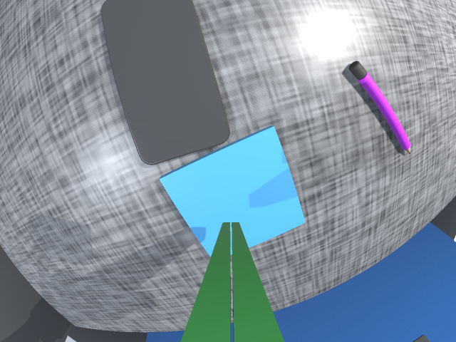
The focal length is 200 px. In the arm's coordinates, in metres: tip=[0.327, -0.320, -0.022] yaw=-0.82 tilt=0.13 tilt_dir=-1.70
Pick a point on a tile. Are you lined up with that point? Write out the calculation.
Tile: at (237, 190)
Going straight down, the gripper lands at: (227, 209)
Offset right in the image ≈ 0.009 m
Offset up in the image ≈ 0.017 m
Image right, in the arm's axes = (cos(yaw), sin(yaw)) = (cos(-0.82), sin(-0.82)) = (0.682, -0.731)
Image up, in the arm's axes = (-sin(yaw), cos(yaw)) = (0.731, 0.682)
Move = offset right × image right + offset up × image up = 0.009 × (0.682, -0.731) + 0.017 × (0.731, 0.682) = (0.019, 0.005) m
New position = tip + move = (0.327, -0.320) + (0.019, 0.005) = (0.346, -0.315) m
Distance to move = √(0.019² + 0.005²) = 0.01965 m
Lined up (within 0.02 m)? 0.01965 < 0.02, so yes
